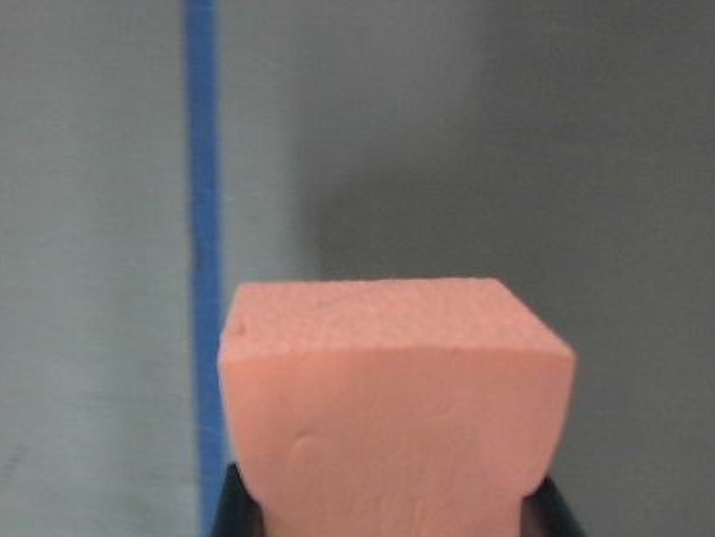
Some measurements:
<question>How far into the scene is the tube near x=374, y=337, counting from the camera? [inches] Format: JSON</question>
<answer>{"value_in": null}</answer>
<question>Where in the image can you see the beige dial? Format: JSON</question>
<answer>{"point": null}</answer>
